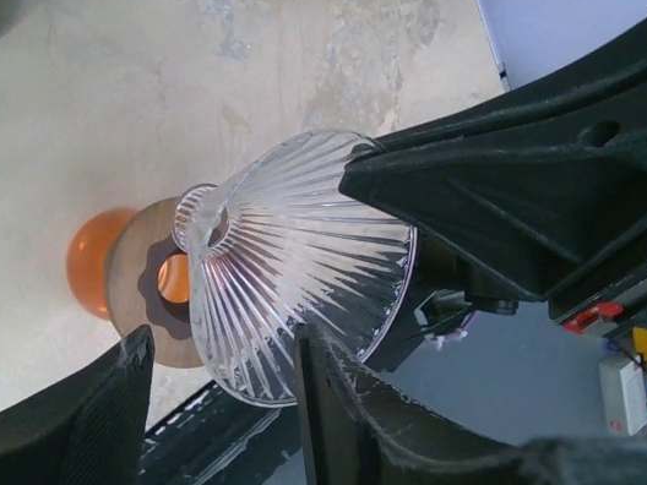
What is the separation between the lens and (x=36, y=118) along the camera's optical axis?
365 mm

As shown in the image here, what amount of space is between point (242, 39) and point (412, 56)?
0.219 metres

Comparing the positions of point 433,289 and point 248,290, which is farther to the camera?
point 433,289

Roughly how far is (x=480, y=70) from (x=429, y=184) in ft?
1.839

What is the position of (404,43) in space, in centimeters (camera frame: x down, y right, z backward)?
(-22.0, 8.8, -59.5)

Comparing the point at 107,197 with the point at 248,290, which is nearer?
the point at 248,290

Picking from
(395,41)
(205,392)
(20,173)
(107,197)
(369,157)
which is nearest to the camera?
(369,157)

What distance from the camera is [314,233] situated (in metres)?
0.210

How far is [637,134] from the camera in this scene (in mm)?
137

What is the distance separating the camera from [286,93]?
500 mm

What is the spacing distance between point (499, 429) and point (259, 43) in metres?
0.562

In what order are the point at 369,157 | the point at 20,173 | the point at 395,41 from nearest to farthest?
1. the point at 369,157
2. the point at 20,173
3. the point at 395,41

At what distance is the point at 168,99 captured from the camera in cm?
42.8

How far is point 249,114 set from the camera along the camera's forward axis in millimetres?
477

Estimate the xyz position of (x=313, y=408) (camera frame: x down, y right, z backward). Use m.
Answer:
(0.042, -0.003, -0.132)

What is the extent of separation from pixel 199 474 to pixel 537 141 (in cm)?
41.1

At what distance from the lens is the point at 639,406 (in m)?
0.857

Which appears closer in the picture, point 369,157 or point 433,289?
point 369,157

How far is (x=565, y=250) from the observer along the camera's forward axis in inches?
6.84

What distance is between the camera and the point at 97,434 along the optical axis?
3.39 inches

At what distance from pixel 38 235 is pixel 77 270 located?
38 millimetres

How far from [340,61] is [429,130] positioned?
392 mm

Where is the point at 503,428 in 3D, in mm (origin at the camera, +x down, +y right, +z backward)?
(243, 231, -716)
